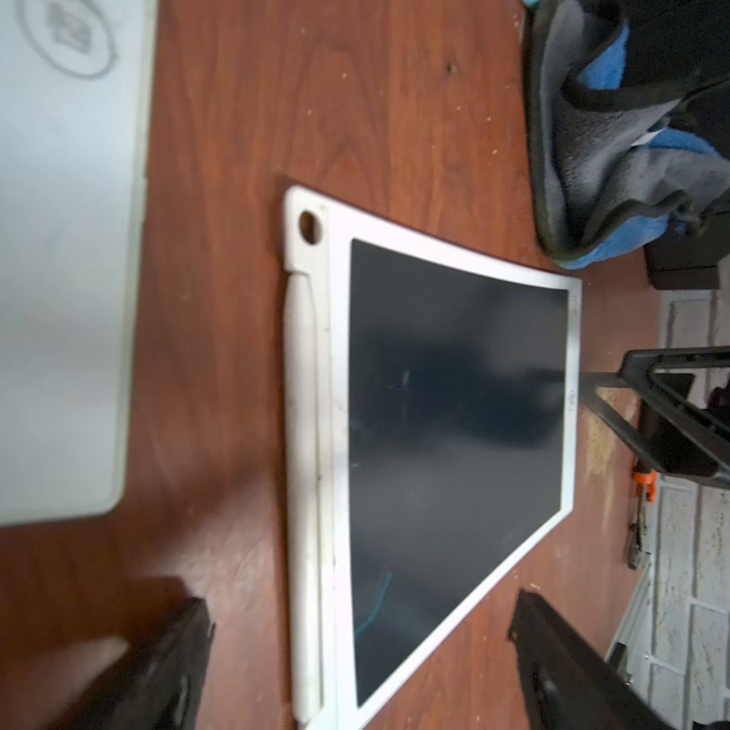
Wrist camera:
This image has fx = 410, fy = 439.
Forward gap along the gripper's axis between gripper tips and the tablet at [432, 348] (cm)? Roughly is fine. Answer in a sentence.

The fingertips would draw level with the tablet at [432, 348] after a forward move of 8 centimetres.

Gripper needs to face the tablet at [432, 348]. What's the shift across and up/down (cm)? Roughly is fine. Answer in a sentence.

The planar move that aligns the end effector with the tablet at [432, 348] is 3 centimetres to the right and 3 centimetres up.

